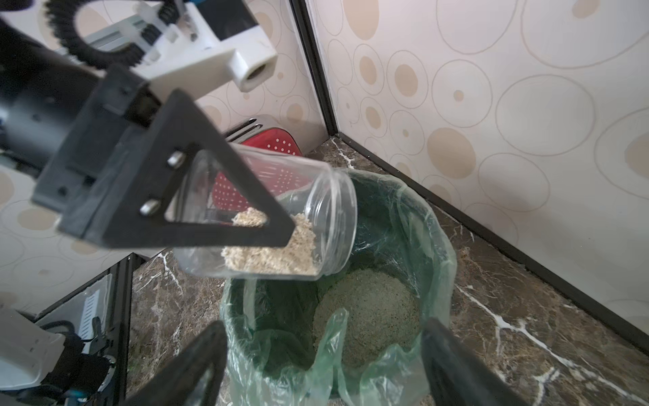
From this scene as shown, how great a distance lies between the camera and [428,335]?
0.287 feet

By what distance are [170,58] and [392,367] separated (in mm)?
218

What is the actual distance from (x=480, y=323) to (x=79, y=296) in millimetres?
960

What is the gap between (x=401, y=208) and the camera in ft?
0.76

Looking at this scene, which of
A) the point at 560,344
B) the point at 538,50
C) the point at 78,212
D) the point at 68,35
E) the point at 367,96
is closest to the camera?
the point at 78,212

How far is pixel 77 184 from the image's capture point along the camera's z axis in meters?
0.09

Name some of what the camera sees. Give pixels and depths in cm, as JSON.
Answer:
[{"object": "jar", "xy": [284, 261], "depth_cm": 14.5}]

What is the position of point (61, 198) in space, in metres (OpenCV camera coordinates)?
(-0.106, -0.001, 0.092)

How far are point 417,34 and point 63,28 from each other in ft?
1.38

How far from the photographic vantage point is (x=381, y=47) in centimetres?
44.6

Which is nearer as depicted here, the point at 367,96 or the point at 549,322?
the point at 549,322

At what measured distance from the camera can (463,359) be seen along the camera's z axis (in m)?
0.07

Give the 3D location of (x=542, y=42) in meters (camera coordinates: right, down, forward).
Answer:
(0.244, -0.165, 0.252)

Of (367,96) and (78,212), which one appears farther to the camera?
(367,96)

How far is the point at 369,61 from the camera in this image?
19.49 inches

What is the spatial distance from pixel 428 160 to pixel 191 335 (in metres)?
0.61

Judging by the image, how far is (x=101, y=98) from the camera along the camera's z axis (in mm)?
94

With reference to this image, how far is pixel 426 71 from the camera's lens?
39.5 cm
